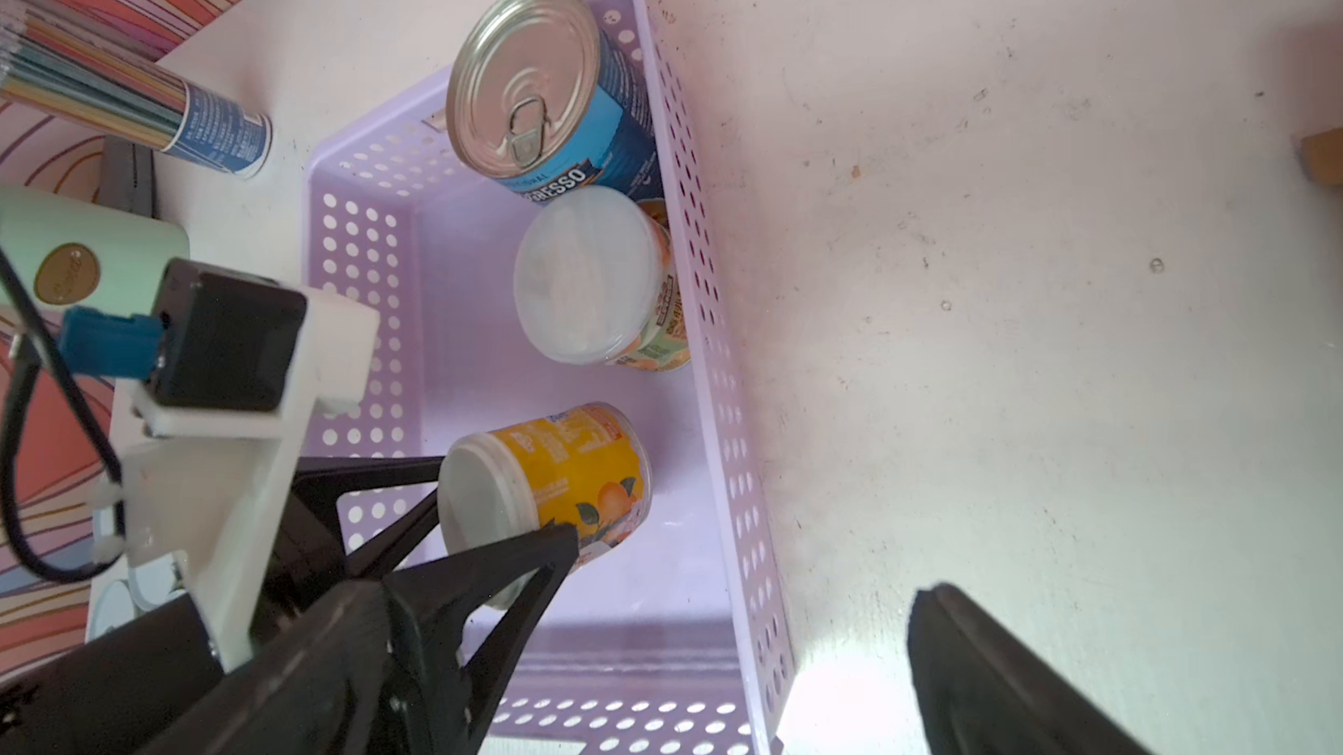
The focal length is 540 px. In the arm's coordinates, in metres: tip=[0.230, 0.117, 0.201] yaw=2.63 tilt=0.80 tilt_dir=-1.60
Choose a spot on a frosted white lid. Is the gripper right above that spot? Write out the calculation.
Frosted white lid: at (587, 273)
Going straight down, the gripper lands at: (827, 506)
Offset right in the picture ~ -0.086 m
Offset up in the picture ~ 0.096 m
Picture right, in the arm's axes = (cos(yaw), sin(yaw)) = (cos(2.63), sin(2.63)) = (-0.872, 0.490)
Picture up, in the arm's axes = (-sin(yaw), cos(yaw)) = (-0.490, -0.872)
Move = offset right * picture right + offset up * picture up = -0.086 * (-0.872, 0.490) + 0.096 * (-0.490, -0.872) = (0.028, -0.126) m
Target = tip + move = (0.230, 0.117) + (0.028, -0.126) = (0.258, -0.009) m
Length of the move = sqrt(0.028**2 + (-0.126)**2) = 0.129 m
Lined up (within 0.02 m)? 0.129 >= 0.02, so no
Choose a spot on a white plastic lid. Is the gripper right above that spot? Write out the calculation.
White plastic lid: at (486, 494)
Going straight down, the gripper lands at: (827, 506)
Offset right in the picture ~ -0.117 m
Offset up in the picture ~ 0.008 m
Picture right, in the arm's axes = (cos(yaw), sin(yaw)) = (cos(2.63), sin(2.63)) = (-0.872, 0.490)
Picture up, in the arm's axes = (-sin(yaw), cos(yaw)) = (-0.490, -0.872)
Move = offset right * picture right + offset up * picture up = -0.117 * (-0.872, 0.490) + 0.008 * (-0.490, -0.872) = (0.098, -0.064) m
Target = tip + move = (0.230, 0.117) + (0.098, -0.064) = (0.328, 0.053) m
Length of the move = sqrt(0.098**2 + (-0.064)**2) = 0.117 m
Lined up (within 0.02 m)? 0.117 >= 0.02, so no
